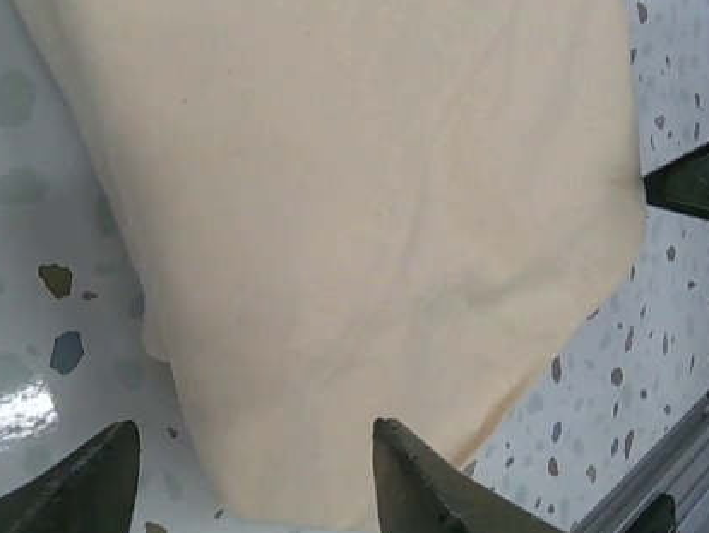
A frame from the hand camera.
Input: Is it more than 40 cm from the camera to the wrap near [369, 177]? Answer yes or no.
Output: No
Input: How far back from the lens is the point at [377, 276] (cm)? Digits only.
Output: 24.7
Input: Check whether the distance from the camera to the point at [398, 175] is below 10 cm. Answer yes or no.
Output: No
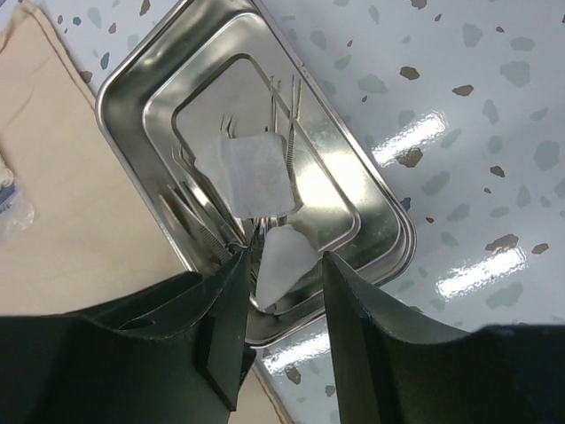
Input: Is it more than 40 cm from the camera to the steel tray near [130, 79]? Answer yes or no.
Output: No
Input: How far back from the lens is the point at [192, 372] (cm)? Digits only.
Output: 6.4
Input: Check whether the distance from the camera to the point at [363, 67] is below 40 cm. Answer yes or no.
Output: Yes
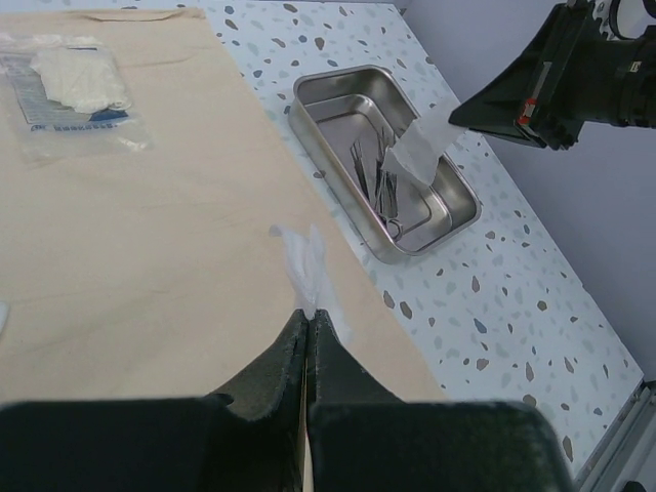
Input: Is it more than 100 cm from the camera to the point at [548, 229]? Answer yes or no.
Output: No
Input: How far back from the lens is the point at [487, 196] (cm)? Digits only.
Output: 57.7
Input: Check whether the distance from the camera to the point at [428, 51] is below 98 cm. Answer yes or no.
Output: Yes
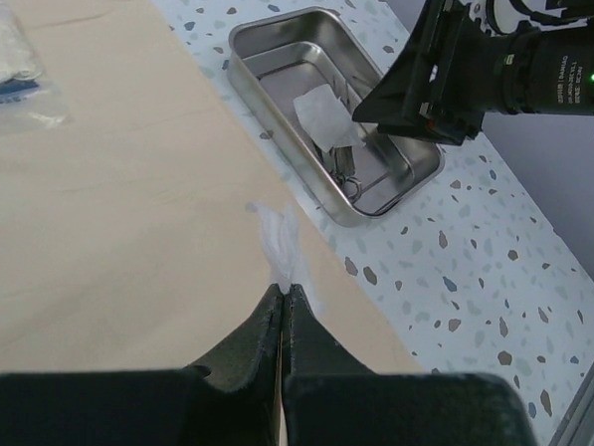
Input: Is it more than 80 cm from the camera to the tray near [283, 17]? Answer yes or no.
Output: No
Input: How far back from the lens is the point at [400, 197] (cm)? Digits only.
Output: 39.0
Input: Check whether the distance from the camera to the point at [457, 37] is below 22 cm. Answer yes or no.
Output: No
